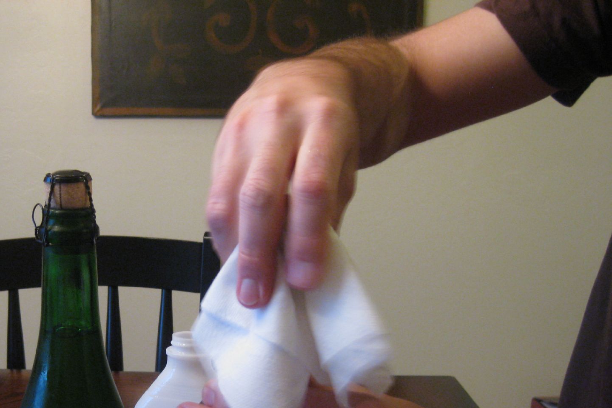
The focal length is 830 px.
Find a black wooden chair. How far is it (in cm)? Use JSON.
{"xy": [110, 274], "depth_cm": 134.7}
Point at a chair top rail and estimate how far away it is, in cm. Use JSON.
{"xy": [110, 264], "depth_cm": 134.9}
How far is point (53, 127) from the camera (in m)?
1.880
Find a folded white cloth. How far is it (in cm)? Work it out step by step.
Pixel: (292, 342)
Endpoints: (210, 359), (382, 324)
Span in pixels = sqrt((382 - 210)^2 + (359 - 324)^2) = 176 px
Actual span ≈ 11.4 cm
Depth = focal length * actual span / span in pixels = 830 * 11.4 / 176 = 53.8 cm
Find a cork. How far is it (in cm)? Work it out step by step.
Pixel: (68, 189)
Endpoints: (45, 187), (91, 190)
Span in pixels = sqrt((91 - 45)^2 + (190 - 187)^2) = 46 px
Actual span ≈ 3.5 cm
Depth = focal length * actual span / span in pixels = 830 * 3.5 / 46 = 63.2 cm
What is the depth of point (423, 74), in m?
0.902
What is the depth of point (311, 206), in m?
0.551
